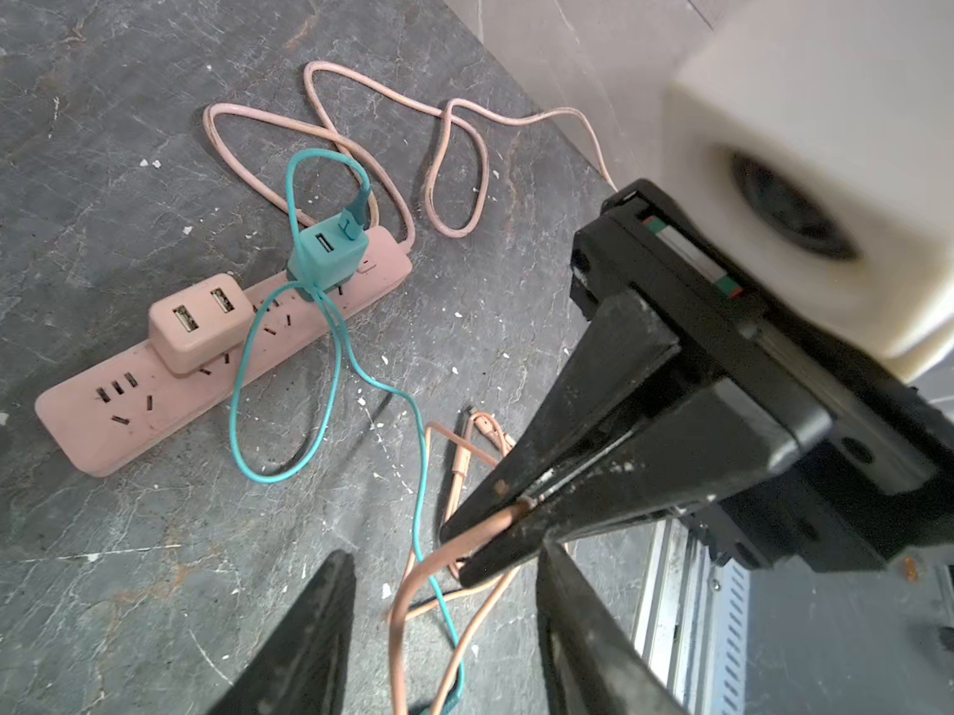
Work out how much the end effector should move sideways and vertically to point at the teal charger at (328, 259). 0.07 m left and 0.02 m up, roughly.
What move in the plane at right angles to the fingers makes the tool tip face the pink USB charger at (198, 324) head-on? Roughly 0.12 m left and 0.00 m up.
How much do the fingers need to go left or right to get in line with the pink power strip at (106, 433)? It's 0.16 m left.
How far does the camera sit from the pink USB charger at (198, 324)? Around 0.20 m.
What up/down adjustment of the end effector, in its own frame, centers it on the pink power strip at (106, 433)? Move 0.04 m down.
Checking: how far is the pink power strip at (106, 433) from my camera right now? 0.20 m or so.
